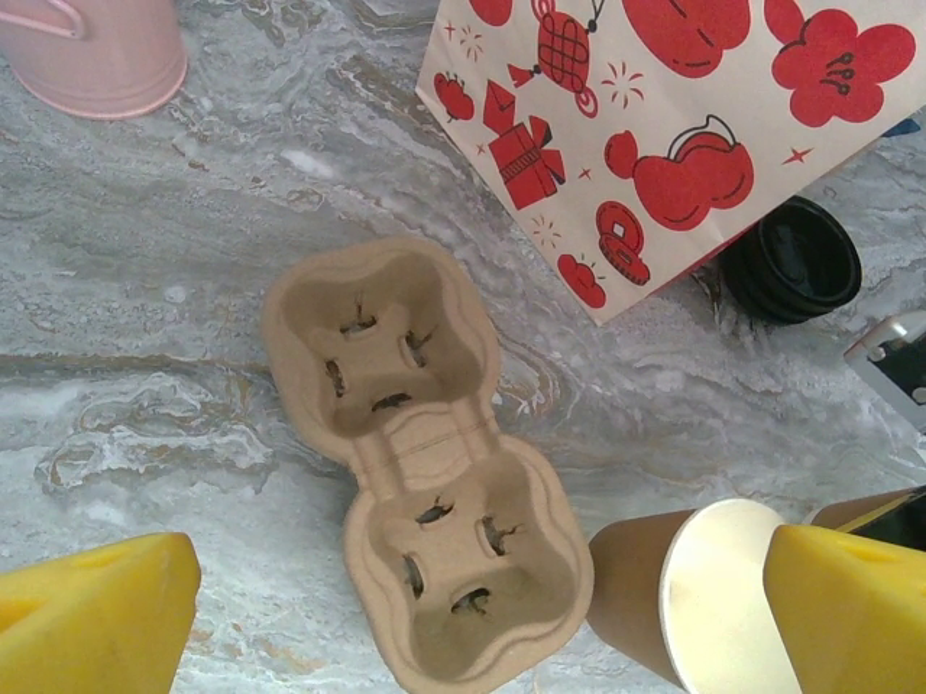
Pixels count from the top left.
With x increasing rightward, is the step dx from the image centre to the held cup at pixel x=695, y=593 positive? Yes.
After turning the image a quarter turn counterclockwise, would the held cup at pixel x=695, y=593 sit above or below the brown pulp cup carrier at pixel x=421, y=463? Above.
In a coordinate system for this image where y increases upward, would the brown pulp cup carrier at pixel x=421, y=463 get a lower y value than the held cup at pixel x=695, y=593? No.
